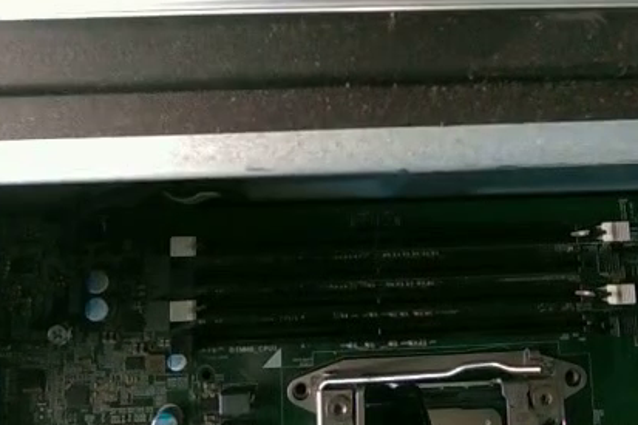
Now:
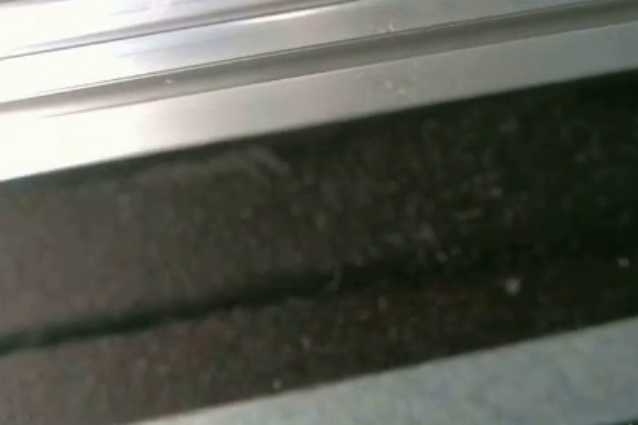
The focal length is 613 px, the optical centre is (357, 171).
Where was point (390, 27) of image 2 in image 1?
hidden
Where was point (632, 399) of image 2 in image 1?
out of view
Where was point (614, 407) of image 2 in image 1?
out of view
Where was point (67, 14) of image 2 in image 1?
out of view
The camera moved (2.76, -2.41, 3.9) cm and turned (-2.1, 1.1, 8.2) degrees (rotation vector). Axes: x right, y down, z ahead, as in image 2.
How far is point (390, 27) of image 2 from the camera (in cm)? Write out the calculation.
Match in image 1: hidden, so can't triangulate
Depth ~ 21.2 cm
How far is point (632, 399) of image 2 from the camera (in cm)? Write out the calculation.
Match in image 1: out of view, so can't triangulate
Depth ~ 3.3 cm
